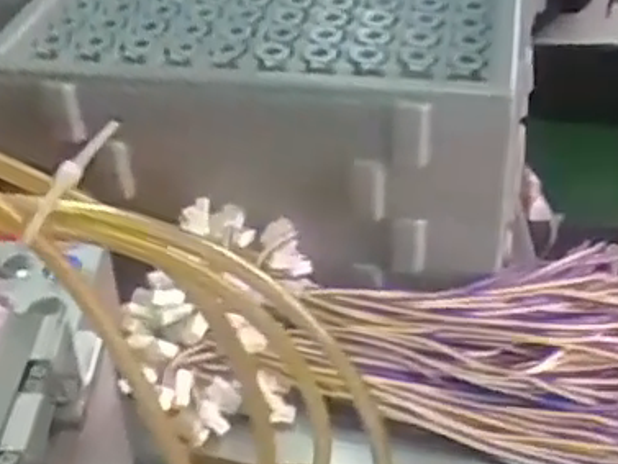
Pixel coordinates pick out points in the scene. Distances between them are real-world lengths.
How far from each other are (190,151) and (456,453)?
0.284m

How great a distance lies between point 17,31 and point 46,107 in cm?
6.6

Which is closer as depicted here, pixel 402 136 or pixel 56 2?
pixel 402 136

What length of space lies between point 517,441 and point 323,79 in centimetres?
27.7

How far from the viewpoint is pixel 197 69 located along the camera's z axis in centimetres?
68.3

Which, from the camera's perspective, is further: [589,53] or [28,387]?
[589,53]

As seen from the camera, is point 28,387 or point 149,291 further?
point 149,291

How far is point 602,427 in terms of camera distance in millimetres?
627

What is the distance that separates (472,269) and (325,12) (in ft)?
0.780

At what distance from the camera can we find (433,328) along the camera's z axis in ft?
2.190

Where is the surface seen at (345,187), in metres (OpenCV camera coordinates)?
(0.026, -0.033, 0.692)

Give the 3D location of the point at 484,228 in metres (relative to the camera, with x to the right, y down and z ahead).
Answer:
(0.135, -0.003, 0.726)

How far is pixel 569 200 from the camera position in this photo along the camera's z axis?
159.4 centimetres

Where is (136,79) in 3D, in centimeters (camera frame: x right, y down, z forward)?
(-12.2, -10.8, 66.8)

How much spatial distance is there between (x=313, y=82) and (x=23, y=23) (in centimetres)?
24.2

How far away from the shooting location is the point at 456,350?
0.661 m

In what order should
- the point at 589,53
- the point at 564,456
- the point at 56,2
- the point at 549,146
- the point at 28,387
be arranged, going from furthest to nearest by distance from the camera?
1. the point at 549,146
2. the point at 589,53
3. the point at 56,2
4. the point at 564,456
5. the point at 28,387

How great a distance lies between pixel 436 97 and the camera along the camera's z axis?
2.072ft

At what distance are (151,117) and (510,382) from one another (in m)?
0.315

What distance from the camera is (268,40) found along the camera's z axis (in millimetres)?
731

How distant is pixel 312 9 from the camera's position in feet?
2.518

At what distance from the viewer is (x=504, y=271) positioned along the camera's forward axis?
2.348 ft

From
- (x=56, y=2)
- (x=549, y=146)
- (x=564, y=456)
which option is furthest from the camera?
(x=549, y=146)
